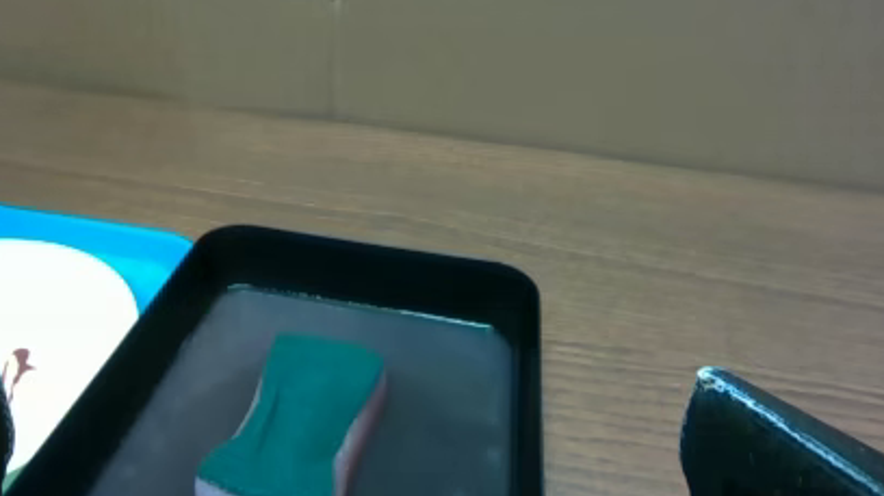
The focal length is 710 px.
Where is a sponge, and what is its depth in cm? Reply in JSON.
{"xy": [274, 477], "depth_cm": 26.6}
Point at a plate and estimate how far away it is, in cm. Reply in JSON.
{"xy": [18, 304], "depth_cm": 38.3}
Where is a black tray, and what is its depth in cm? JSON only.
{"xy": [443, 310], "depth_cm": 39.2}
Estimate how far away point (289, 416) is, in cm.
29.3
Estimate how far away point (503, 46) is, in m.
0.581
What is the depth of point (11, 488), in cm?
25.1
